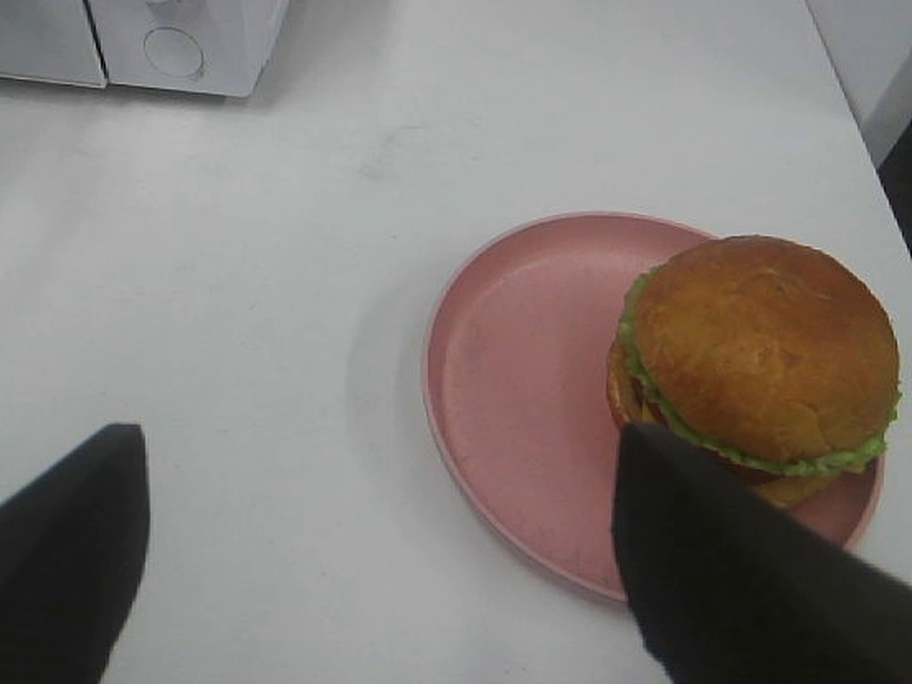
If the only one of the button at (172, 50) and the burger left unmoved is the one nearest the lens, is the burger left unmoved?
yes
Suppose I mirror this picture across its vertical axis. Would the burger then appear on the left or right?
left
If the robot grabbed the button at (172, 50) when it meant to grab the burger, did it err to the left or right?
left
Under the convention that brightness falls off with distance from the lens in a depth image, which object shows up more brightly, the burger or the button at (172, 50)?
the burger
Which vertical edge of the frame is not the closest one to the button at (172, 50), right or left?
right
